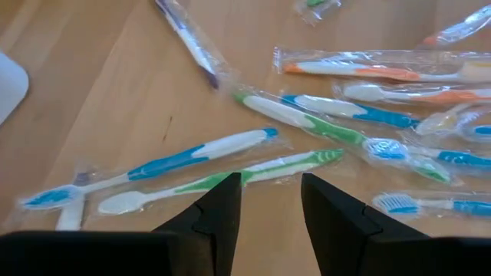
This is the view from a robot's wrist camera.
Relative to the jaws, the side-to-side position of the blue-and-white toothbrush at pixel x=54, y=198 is 14 centimeters to the left.
